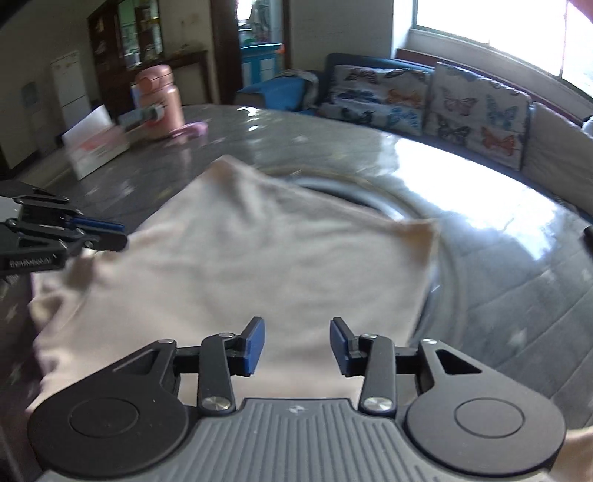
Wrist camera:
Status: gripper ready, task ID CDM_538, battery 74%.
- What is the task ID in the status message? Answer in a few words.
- CDM_538
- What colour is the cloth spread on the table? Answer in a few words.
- Cream or beige
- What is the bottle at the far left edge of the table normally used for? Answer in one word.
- Drinking
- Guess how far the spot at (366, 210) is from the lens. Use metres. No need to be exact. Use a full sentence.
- Measured from the camera, the spot at (366, 210) is 0.29 m away.
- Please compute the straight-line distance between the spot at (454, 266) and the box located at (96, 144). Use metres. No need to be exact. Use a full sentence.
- The real-world distance between the spot at (454, 266) and the box located at (96, 144) is approximately 0.61 m.
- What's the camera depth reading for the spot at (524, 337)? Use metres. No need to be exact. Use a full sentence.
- In camera coordinates, the spot at (524, 337) has a depth of 0.17 m.
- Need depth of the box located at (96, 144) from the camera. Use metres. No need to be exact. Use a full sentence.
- The estimated depth of the box located at (96, 144) from the camera is 0.40 m.
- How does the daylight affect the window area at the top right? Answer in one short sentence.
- The window is overexposed and looks almost pure white.
